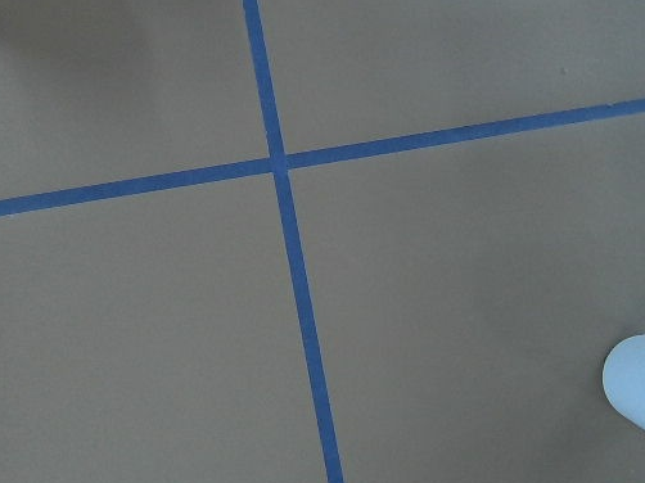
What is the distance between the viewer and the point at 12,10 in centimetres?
38.9

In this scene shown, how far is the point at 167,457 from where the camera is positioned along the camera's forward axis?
371 mm

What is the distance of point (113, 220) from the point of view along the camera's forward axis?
38.2 cm

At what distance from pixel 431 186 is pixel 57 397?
272 mm

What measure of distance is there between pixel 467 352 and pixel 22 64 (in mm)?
340

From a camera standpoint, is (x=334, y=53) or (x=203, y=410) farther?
(x=334, y=53)

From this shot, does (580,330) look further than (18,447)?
Yes

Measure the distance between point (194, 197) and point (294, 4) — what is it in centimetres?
14.5

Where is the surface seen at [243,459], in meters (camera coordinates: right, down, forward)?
(-0.050, 0.137, 0.374)

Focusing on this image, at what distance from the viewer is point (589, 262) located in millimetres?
400

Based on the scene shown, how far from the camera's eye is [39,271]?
376mm

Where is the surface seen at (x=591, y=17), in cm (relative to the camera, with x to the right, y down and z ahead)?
(18.7, -15.6, 41.5)

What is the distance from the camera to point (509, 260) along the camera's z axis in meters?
0.40

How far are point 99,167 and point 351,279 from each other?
0.575 ft

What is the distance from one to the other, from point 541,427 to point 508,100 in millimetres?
220

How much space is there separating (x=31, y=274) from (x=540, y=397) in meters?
0.34

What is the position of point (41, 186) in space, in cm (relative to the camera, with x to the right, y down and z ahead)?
(-17.6, -3.4, 38.1)

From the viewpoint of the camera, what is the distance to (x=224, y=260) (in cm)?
38.4

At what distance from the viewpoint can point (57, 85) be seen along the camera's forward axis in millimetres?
387

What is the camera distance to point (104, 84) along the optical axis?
389 mm
